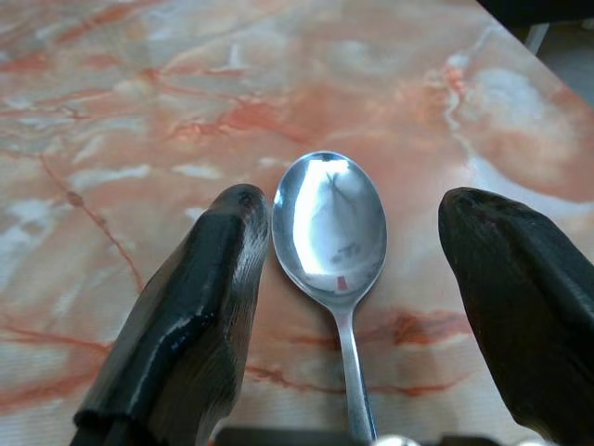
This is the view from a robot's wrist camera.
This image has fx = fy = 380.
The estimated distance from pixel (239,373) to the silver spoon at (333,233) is seven centimetres.
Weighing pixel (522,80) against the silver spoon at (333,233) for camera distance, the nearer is the silver spoon at (333,233).
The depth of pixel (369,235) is thirteen centimetres.
